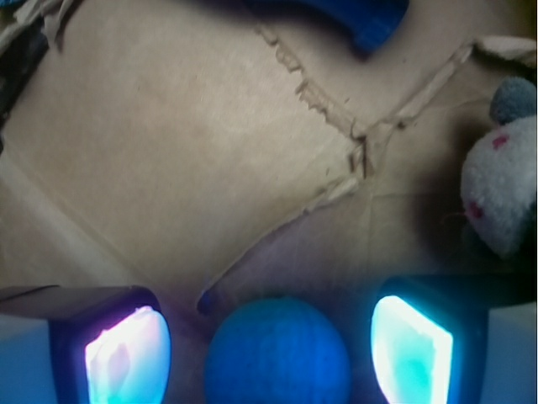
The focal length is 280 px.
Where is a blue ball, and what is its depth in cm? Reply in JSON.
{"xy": [277, 353], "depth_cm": 6.7}
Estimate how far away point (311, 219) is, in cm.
9.3
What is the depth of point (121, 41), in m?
0.09
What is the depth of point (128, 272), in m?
0.10
